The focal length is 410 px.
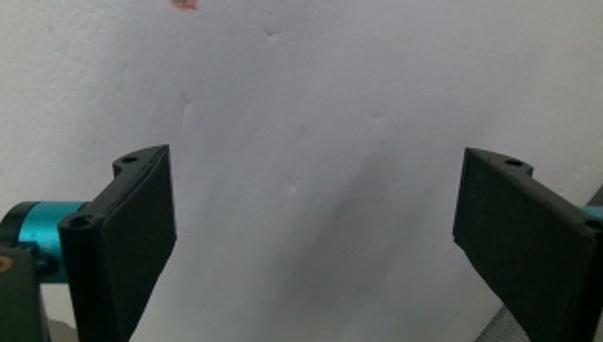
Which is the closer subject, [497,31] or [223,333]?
[497,31]

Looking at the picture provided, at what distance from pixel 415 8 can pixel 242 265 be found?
100 millimetres

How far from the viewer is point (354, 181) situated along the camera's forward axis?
0.136 m

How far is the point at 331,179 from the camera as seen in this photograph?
0.446 ft

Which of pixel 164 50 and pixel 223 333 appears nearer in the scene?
pixel 164 50

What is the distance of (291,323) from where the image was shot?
0.150m

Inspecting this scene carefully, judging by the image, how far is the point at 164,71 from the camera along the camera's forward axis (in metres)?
0.129

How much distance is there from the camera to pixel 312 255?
14.3 cm

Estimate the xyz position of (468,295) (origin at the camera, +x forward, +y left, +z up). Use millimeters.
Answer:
(146, -57, -42)

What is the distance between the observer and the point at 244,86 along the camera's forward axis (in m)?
0.129

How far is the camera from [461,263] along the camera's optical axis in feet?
0.471

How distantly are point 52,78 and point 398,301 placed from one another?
0.457 ft

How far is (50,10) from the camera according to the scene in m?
0.125

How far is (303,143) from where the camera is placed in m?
0.133

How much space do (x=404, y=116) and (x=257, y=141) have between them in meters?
0.047

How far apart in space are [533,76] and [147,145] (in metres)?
0.123

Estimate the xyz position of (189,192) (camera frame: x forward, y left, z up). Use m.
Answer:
(0.139, 0.038, -0.007)

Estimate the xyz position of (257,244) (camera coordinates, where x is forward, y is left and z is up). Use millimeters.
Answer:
(143, 15, -25)

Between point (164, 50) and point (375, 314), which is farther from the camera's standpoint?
point (375, 314)

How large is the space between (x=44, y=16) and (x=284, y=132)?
0.086 metres

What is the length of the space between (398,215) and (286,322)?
0.055 meters
